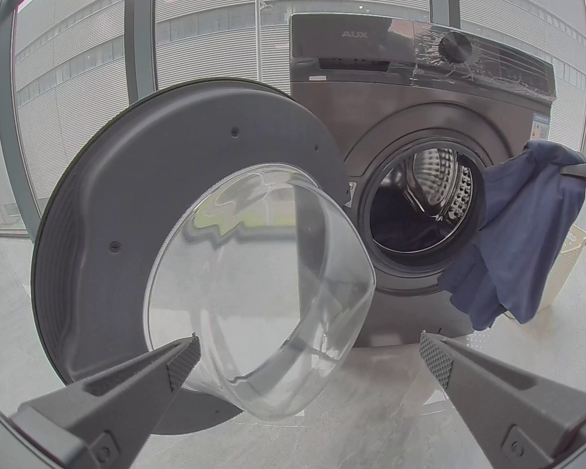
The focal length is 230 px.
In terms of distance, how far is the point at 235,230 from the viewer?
210 mm

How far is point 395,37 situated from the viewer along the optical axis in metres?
0.290

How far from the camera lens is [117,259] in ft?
0.451

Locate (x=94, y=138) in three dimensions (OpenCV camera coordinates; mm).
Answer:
(-133, -61, 120)

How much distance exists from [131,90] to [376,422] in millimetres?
1563

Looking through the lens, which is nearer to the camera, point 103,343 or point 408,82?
point 103,343

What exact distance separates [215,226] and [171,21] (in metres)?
1.381

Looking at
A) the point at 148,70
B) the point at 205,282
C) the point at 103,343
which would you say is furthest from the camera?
the point at 148,70

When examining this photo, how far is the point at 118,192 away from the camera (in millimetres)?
128

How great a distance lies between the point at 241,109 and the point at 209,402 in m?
0.322

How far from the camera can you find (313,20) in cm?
29.3

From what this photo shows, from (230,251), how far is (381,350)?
660 mm

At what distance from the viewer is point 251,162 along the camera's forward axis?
209 millimetres

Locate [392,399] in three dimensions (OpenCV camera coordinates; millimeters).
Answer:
(259, 447, 524)

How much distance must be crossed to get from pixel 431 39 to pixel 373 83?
0.139 meters

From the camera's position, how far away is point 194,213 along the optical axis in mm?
178

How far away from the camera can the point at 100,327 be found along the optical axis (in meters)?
0.134

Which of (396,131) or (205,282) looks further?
(396,131)

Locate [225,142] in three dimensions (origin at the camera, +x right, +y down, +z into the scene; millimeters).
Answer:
(-56, -75, 181)

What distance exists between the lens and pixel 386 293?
55.4 cm

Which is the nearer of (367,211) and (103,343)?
(103,343)

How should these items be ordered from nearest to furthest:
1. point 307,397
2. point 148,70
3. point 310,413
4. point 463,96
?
point 307,397 < point 463,96 < point 310,413 < point 148,70

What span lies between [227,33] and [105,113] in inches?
29.91
